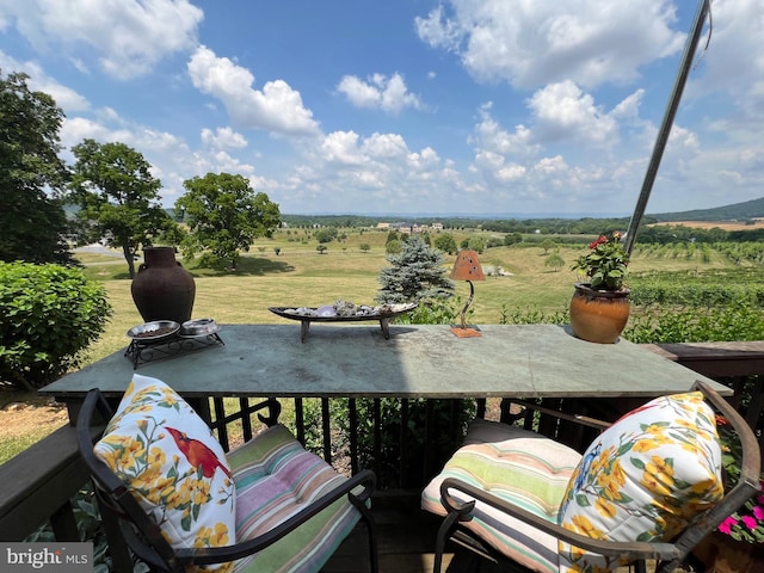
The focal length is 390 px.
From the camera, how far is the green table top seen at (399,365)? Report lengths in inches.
47.7 in
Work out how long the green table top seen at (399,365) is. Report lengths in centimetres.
210.1 cm
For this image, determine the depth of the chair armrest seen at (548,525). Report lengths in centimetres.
78.6 cm
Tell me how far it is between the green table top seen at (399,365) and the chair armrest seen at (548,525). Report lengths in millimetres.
561 mm
